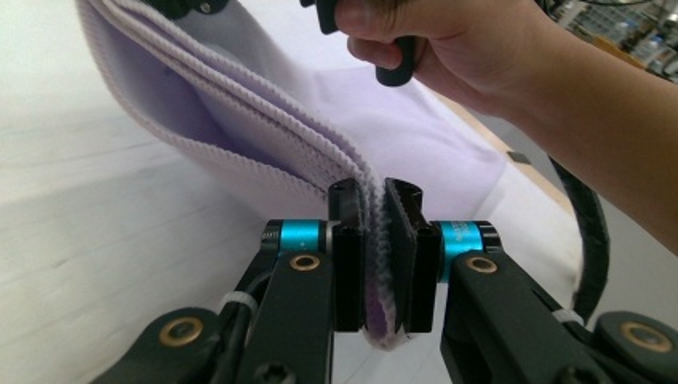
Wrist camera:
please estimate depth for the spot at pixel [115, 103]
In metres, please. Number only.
0.22
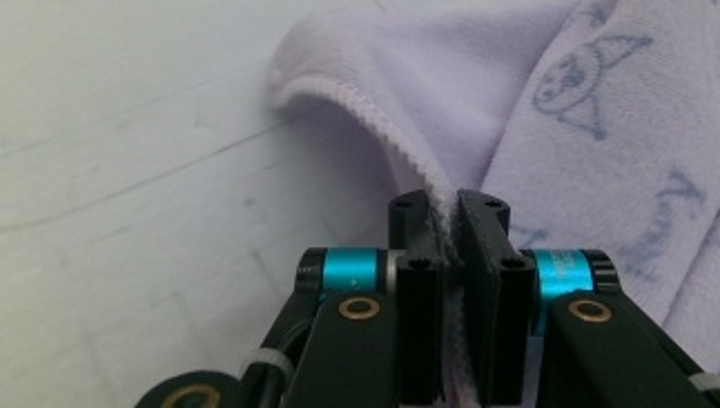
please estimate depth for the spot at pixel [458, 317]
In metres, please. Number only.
0.09
